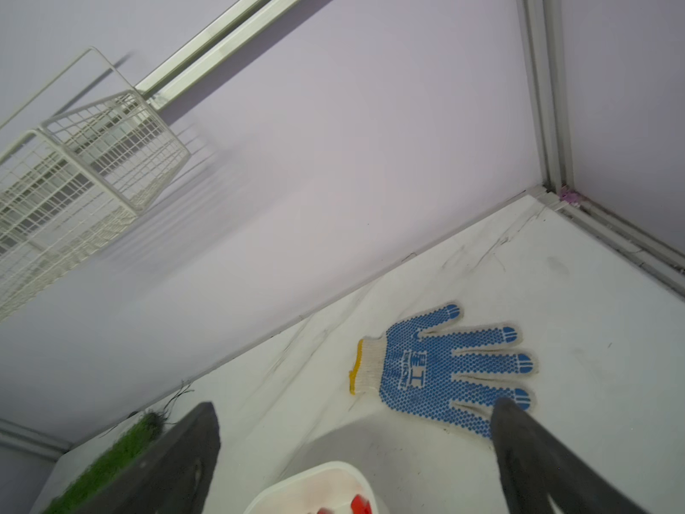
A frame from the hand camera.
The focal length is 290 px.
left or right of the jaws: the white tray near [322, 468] Left
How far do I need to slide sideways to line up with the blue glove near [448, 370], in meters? 0.115 meters to the right
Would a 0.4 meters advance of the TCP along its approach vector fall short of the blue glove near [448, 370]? No
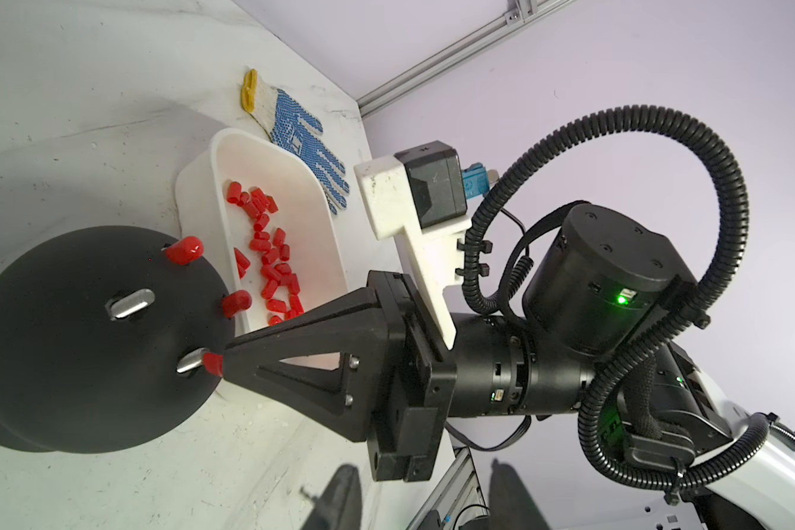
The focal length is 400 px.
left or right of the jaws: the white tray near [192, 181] Left
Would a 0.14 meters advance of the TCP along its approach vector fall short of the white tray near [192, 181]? Yes
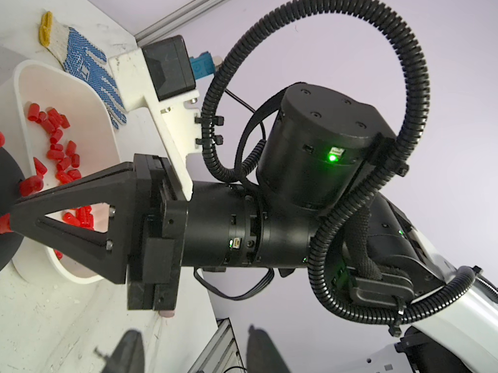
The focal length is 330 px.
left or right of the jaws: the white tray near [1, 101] Left
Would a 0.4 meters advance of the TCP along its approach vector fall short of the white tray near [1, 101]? No
